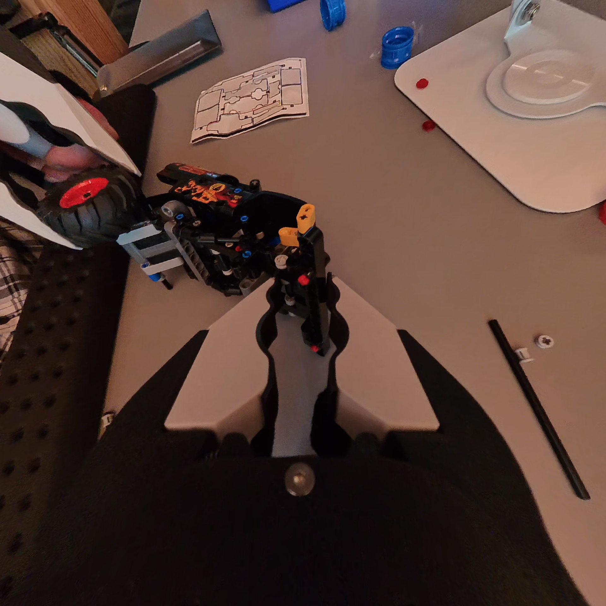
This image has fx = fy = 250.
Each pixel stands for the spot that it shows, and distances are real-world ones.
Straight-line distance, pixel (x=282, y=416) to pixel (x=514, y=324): 16.2 centimeters.
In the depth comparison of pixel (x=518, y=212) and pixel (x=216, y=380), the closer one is pixel (x=216, y=380).
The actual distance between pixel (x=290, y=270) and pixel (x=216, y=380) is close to 7.2 centimeters.
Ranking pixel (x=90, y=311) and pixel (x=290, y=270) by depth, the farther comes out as pixel (x=90, y=311).
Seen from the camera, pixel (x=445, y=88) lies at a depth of 24.1 centimeters.
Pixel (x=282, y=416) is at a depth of 17.4 centimeters.
